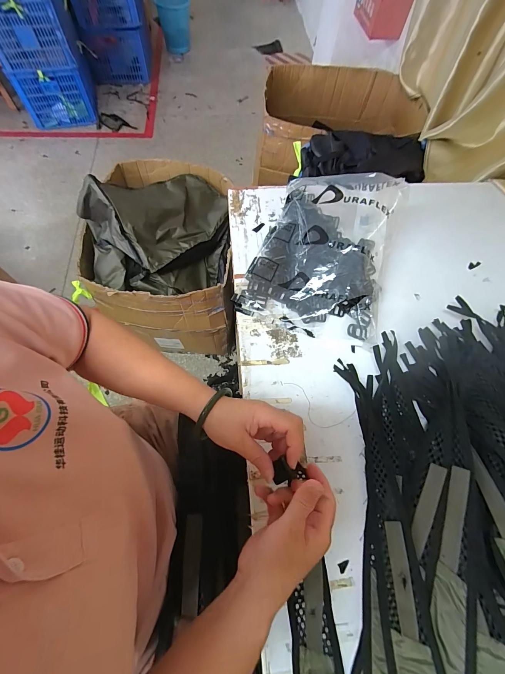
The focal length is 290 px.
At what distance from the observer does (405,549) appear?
1.245 ft

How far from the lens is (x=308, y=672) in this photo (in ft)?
1.101

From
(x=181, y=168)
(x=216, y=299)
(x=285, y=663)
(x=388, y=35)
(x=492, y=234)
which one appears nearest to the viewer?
(x=285, y=663)

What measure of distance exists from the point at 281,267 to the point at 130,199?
0.563 m

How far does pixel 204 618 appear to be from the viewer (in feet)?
0.906

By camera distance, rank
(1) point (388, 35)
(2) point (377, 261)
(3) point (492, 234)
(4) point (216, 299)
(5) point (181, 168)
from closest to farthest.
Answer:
(2) point (377, 261), (3) point (492, 234), (4) point (216, 299), (5) point (181, 168), (1) point (388, 35)

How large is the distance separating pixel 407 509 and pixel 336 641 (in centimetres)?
18.1

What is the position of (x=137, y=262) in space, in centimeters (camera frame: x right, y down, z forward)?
(-34.3, -22.1, 85.9)

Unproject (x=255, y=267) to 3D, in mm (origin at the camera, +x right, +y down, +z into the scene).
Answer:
(7, -139, 571)

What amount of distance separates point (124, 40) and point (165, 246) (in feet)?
6.620

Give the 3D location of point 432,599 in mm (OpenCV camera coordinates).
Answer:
(226, 328, 360)

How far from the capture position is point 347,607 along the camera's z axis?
14.54 inches

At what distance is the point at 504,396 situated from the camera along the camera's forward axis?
0.435 meters

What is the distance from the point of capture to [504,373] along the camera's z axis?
1.502ft

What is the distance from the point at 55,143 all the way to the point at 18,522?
2283mm

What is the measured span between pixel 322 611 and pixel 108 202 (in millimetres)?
956

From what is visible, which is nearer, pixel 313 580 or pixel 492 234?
pixel 313 580

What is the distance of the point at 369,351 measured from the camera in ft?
1.704

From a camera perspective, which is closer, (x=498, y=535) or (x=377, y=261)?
(x=498, y=535)

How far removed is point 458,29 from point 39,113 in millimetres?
2156

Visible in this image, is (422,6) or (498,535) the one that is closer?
(498,535)

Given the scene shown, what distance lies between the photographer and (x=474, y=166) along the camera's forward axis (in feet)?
3.025

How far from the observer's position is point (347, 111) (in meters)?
1.391
